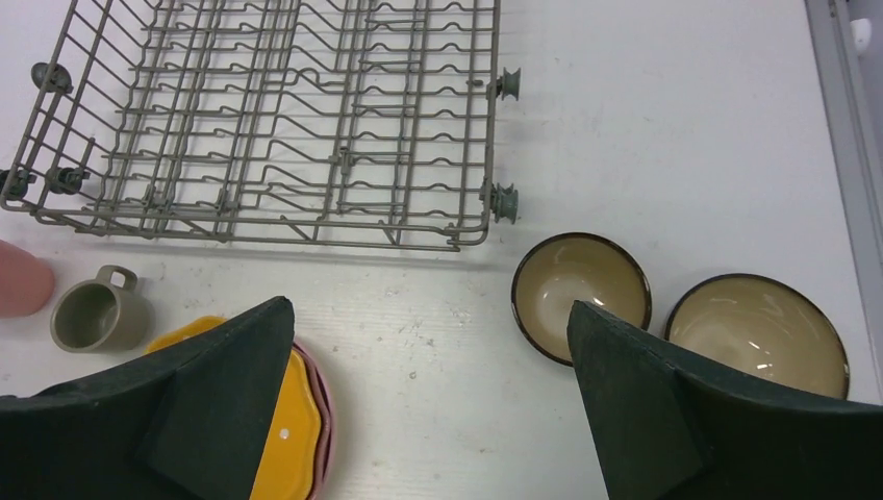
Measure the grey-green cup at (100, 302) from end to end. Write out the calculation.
Physical span ≈ 7.8 cm
Opposite edges: (100, 269), (100, 351)
Span in the image = 351 − 269 = 82 px
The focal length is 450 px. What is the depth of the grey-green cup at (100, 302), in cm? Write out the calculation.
Distance from the camera = focal length × physical span / span in the image = 450 × 7.8 / 82 = 42.8 cm
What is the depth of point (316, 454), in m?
0.346
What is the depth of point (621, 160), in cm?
46.4
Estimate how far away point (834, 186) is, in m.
0.437
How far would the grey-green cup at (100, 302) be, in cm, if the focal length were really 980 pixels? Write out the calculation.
Distance from the camera = focal length × physical span / span in the image = 980 × 7.8 / 82 = 93.2 cm
